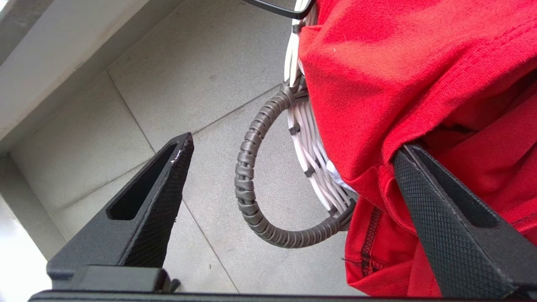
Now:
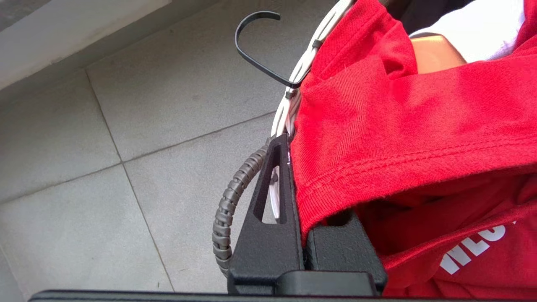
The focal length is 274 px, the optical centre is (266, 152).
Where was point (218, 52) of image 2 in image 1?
[227, 25]
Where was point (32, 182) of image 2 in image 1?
[83, 186]
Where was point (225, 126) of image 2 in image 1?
[246, 101]
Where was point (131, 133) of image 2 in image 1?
[160, 125]
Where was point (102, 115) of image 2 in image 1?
[130, 112]
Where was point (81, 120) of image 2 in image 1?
[113, 121]
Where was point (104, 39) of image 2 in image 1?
[115, 34]
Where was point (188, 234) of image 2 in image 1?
[229, 215]
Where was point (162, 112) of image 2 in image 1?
[184, 98]
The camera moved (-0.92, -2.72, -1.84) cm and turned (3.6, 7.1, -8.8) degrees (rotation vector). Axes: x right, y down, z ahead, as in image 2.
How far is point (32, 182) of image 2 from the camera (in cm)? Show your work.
Match in image 1: (83, 186)
Lens distortion: small
Without the rotation = (83, 186) rotated by (-3.6, -7.1, 8.8) degrees = (23, 174)
Parallax in x = 23 - 32 = -9 px, too small to triangulate
Depth ≈ 80.1 cm
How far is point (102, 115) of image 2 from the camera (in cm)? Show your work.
Match in image 1: (130, 112)
Lens distortion: small
Without the rotation = (130, 112) rotated by (-3.6, -7.1, 8.8) degrees = (94, 103)
Parallax in y = 103 - 115 = -12 px
Pixels from centre = 103 - 152 = -49 px
Depth = (focal length * move down - pixels from centre * move ahead) / parallax = (274 * (-2.72) - (-49) * (-1.84)) / (-12) = (-745.28 - 90.16) / (-12) = -835.44 / (-12) = 69.6 cm
